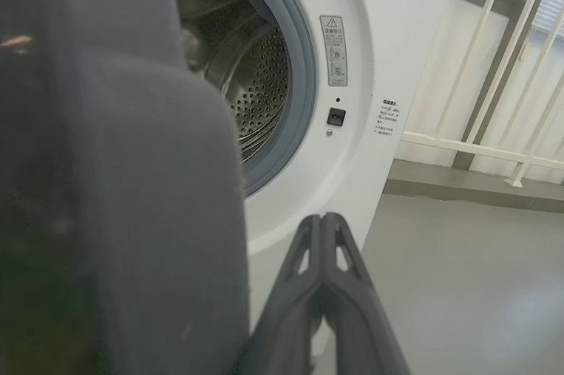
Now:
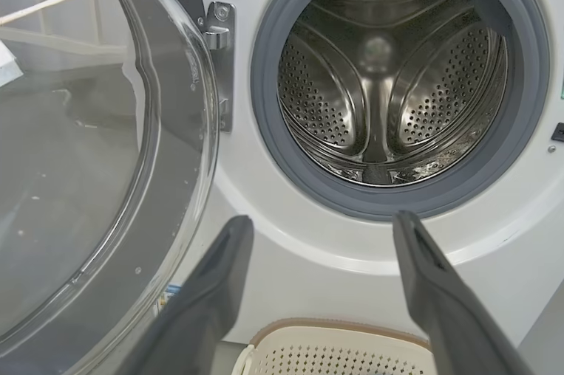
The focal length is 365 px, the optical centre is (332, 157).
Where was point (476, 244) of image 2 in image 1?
[280, 227]
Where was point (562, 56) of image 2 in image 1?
[322, 46]
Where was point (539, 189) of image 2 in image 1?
[323, 170]
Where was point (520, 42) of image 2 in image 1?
[282, 31]
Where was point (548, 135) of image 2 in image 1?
[324, 120]
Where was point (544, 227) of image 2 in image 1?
[330, 205]
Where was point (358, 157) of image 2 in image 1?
hidden
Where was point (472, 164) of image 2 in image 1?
[261, 151]
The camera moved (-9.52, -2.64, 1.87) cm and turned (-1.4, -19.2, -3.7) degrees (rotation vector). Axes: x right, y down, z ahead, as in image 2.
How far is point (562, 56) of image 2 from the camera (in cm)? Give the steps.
Same point in image 1: (322, 46)
Lens distortion: small
With the camera's turn undone = (322, 46) rotated by (1.4, 19.2, 3.7) degrees = (457, 34)
Disparity in x = 457 - 562 = -105 px
Pixels from centre = 457 - 332 = 125 px
Depth = (focal length × move right - pixels from centre × move ahead) / disparity = (365 × (-9.52) - 125 × 1.87) / (-105) = (-3474.8 - 233.75) / (-105) = -3708.55 / (-105) = 35.3 cm
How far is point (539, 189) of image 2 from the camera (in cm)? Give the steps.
Same point in image 1: (323, 170)
Lens distortion: small
With the camera's turn undone = (323, 170) rotated by (1.4, 19.2, 3.7) degrees = (448, 165)
Disparity in x = 448 - 539 = -91 px
Pixels from centre = 448 - 332 = 116 px
Depth = (focal length × move right - pixels from centre × move ahead) / disparity = (365 × (-9.52) - 116 × 1.87) / (-91) = (-3474.8 - 216.92) / (-91) = -3691.72 / (-91) = 40.6 cm
